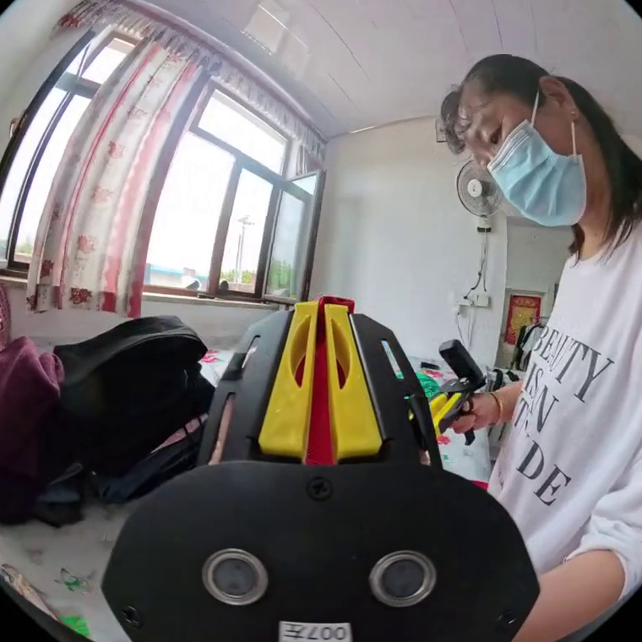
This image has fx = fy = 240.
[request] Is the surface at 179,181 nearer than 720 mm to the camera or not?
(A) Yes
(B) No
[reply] B
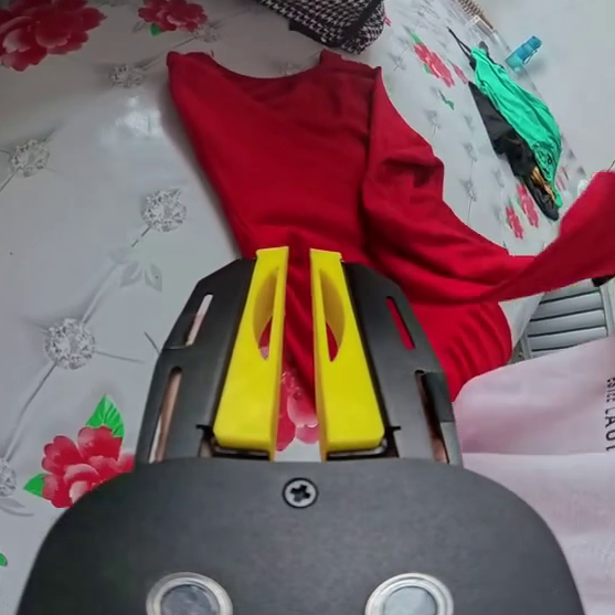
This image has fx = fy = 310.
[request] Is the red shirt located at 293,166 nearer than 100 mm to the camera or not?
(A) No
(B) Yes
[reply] A
